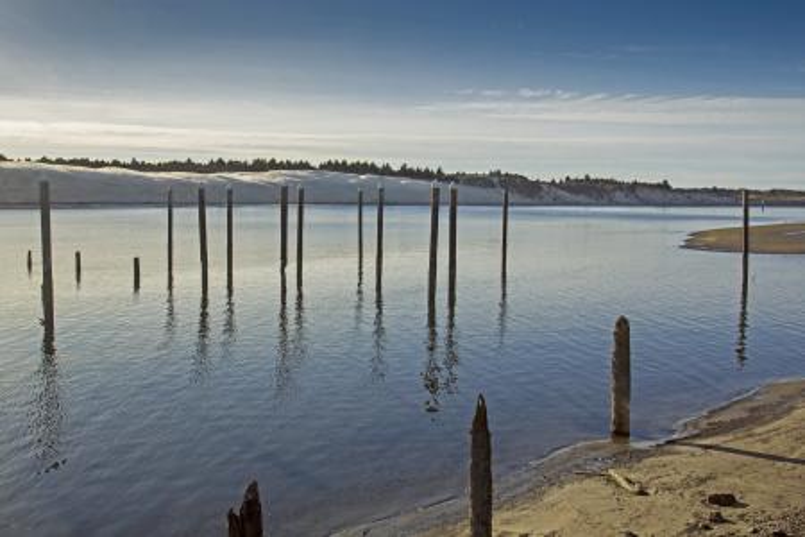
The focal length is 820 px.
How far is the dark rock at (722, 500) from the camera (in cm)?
814.1
